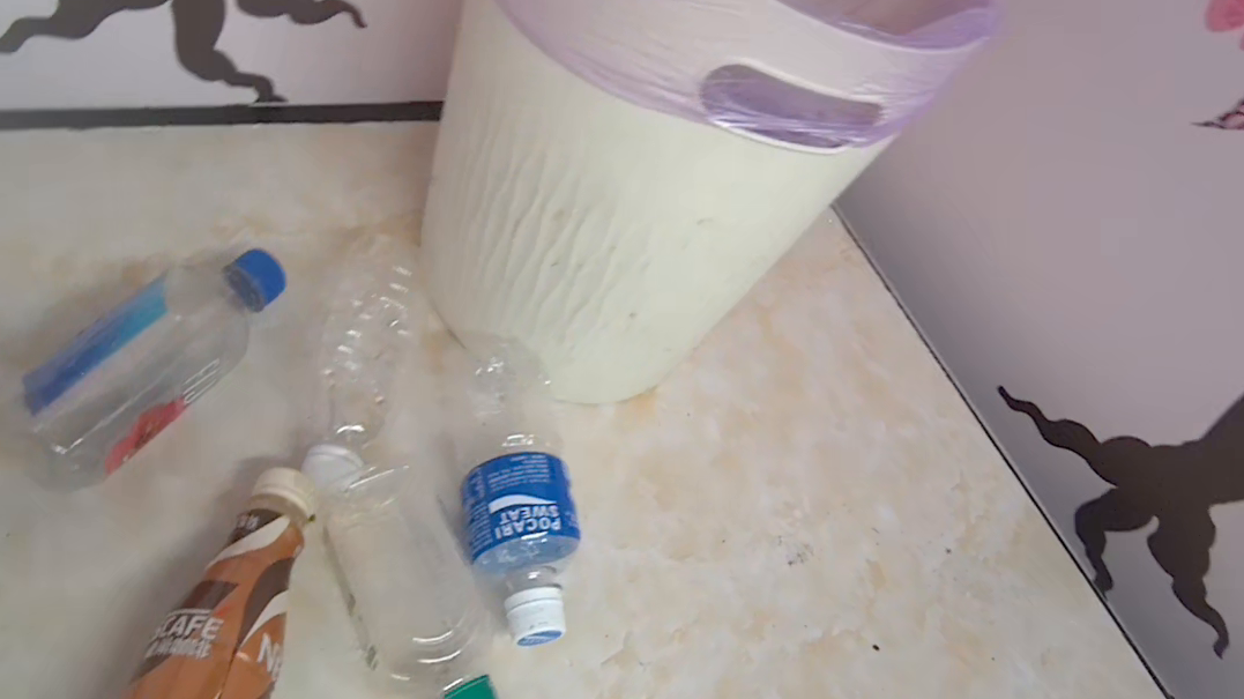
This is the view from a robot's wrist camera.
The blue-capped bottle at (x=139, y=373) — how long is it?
6.0 inches.
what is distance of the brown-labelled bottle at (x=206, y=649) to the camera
13.0 inches.
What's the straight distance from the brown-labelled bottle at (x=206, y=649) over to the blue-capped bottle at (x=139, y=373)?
5.6 inches.
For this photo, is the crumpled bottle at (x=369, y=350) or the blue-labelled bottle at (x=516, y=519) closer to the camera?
The blue-labelled bottle.
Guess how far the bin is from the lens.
15.8 inches.
